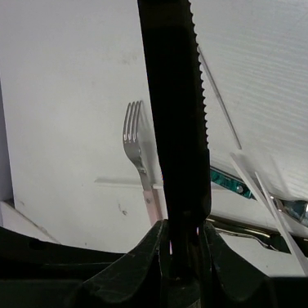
I need to move sideways to line up with the black knife at [174, 111], and the move is 4 millimeters left.
In the pointing direction, the distance still to close between the jaws and the black knife at [174, 111] is 20 millimeters.
